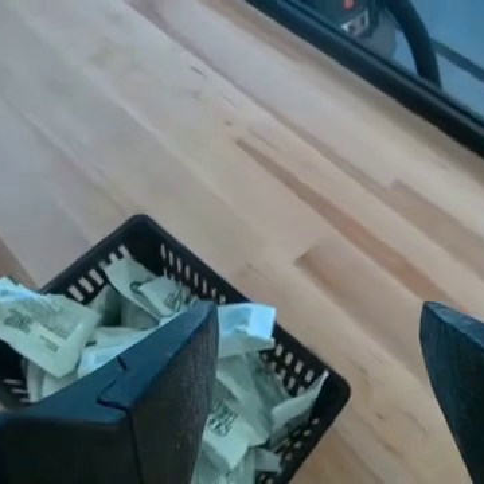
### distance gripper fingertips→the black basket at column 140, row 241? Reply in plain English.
The black basket at column 140, row 241 lies roughly 0.178 m from the fingertips.

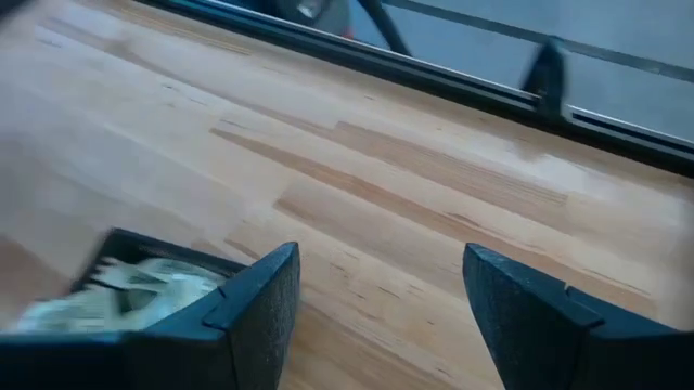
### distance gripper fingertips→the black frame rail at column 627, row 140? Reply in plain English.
The black frame rail at column 627, row 140 lies roughly 0.309 m from the fingertips.

